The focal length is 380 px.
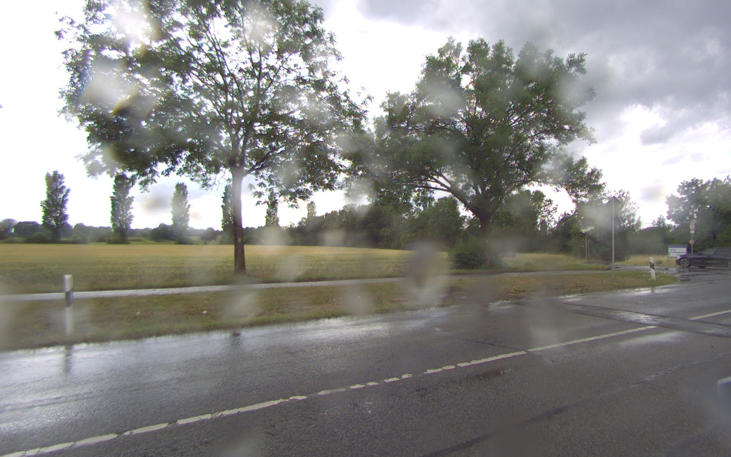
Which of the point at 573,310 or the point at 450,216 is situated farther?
the point at 450,216

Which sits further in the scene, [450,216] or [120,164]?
[450,216]

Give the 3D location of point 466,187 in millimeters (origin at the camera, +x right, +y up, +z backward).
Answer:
(6177, 2376, -22987)

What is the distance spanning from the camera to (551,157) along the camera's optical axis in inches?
889

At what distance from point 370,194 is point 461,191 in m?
5.63

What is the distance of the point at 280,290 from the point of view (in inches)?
432

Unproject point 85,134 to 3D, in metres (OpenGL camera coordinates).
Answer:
(-8.91, 2.86, -12.14)

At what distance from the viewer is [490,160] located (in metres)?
19.0

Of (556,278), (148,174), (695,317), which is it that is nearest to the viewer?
(695,317)

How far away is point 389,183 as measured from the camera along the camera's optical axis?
18.9 meters

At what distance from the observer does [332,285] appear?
1217cm

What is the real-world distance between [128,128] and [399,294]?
9.33 m

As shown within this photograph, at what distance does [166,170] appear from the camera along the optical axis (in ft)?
38.9

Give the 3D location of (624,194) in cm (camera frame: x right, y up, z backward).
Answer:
(3988, 499, -5787)

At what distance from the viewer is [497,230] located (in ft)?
230

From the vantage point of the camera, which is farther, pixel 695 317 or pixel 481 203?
pixel 481 203

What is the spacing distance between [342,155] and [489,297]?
824cm

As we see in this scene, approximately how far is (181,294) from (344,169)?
11.5 m

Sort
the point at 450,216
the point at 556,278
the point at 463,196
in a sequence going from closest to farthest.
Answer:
the point at 556,278, the point at 463,196, the point at 450,216

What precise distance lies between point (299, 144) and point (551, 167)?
14.7 m

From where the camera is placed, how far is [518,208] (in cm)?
2768

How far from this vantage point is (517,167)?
24620mm

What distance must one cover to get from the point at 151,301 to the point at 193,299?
96 centimetres
